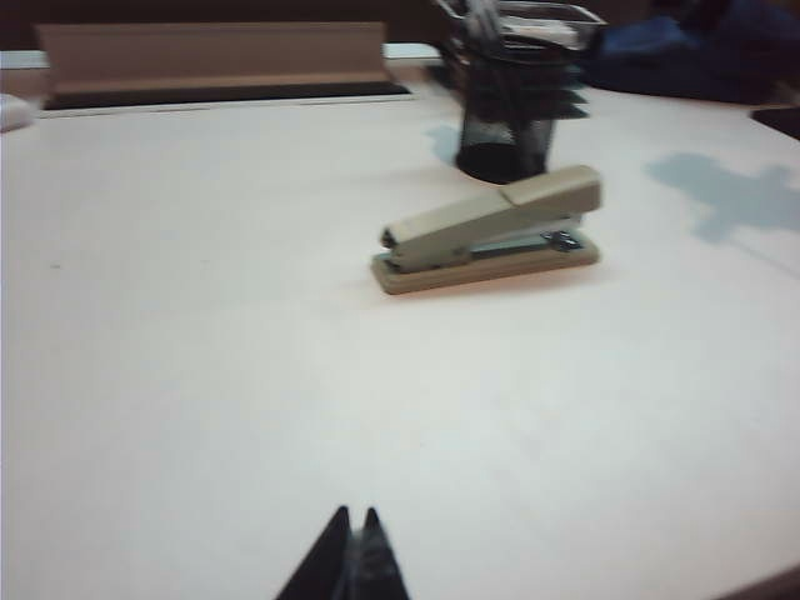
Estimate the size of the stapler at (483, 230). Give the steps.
Physical span ≈ 13.2 cm
Opposite edges: (383, 246), (581, 215)
Apparent span = sqrt((581 - 383)^2 + (246 - 215)^2) = 200 px
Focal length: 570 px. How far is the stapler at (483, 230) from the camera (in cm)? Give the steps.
Distance from the camera = focal length * physical span / apparent span = 570 * 13.2 / 200 = 37.6 cm
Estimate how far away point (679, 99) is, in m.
0.705
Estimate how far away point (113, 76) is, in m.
0.612
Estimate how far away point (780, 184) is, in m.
0.522
